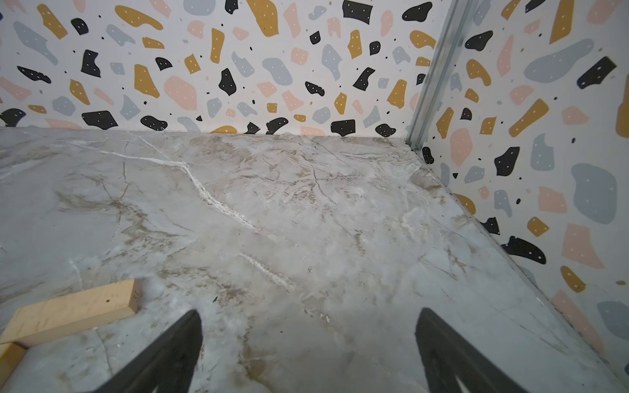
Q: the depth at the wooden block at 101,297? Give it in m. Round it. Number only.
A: 0.17
